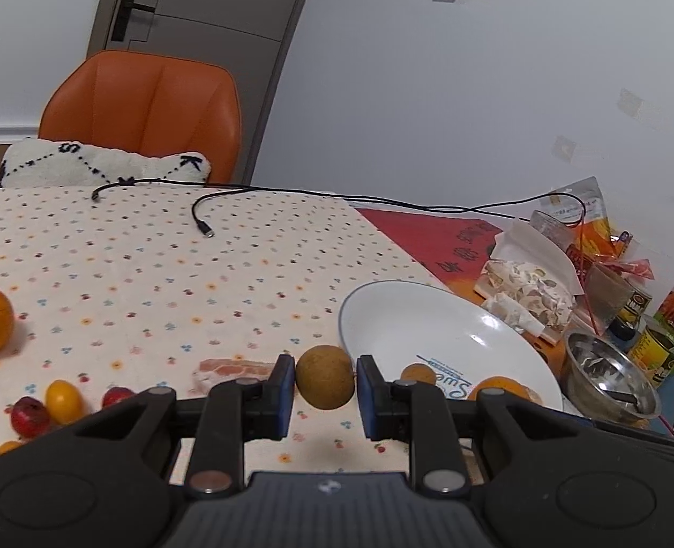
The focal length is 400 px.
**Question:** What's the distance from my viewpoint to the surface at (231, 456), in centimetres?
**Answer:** About 6.9 centimetres

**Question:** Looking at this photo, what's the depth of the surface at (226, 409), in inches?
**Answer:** About 3.5 inches

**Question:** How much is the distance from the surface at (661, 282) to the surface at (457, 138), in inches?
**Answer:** About 25.9 inches

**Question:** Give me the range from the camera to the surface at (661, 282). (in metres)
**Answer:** About 0.633 metres

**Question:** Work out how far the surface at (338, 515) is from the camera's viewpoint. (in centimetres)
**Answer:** About 5.3 centimetres

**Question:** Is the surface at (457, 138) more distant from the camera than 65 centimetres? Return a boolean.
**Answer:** True

